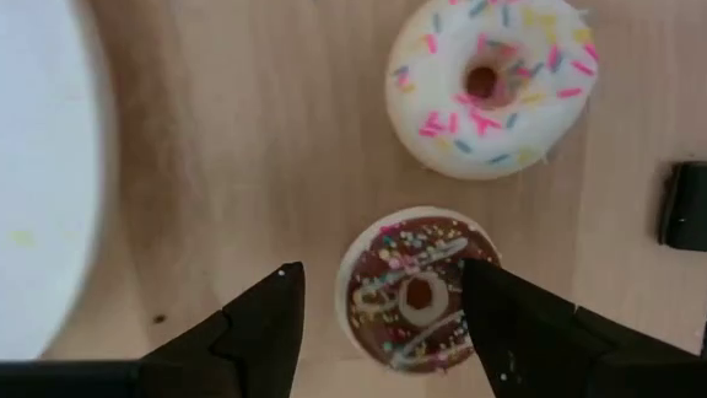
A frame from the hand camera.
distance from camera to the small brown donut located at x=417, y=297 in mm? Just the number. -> 109
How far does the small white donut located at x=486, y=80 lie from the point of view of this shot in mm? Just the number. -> 107
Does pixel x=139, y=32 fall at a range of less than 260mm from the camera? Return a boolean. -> True
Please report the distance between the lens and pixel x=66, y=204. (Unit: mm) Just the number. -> 101
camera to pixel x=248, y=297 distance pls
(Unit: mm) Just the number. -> 79
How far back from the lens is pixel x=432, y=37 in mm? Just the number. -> 99
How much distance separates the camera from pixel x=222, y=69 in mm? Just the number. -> 109
